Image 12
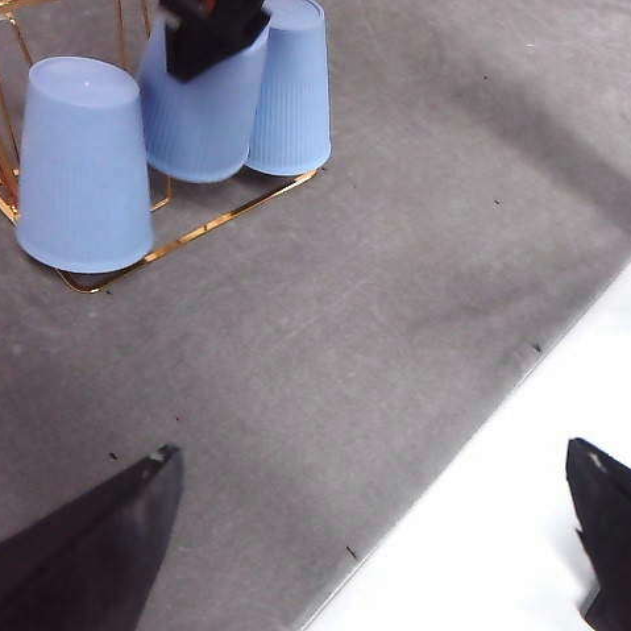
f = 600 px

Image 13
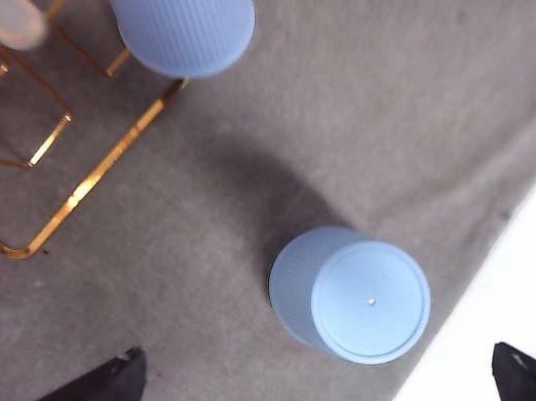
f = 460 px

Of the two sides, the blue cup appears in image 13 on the right.
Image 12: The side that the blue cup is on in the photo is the left.
